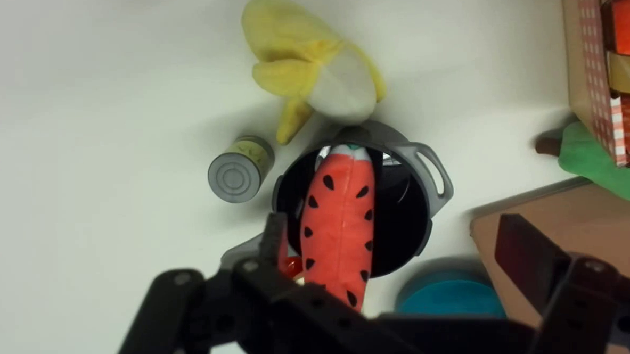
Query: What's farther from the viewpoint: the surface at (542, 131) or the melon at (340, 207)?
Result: The surface at (542, 131).
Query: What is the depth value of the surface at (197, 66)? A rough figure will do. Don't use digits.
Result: Fourteen inches.
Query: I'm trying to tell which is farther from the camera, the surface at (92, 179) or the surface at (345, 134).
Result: The surface at (92, 179).
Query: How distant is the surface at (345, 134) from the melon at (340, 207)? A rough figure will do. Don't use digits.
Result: Two inches.
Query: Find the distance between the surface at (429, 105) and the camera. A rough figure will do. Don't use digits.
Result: Thirteen inches.
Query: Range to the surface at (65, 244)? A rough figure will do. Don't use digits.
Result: Seventeen inches.
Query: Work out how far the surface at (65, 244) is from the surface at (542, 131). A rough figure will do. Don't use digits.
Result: Nineteen inches.
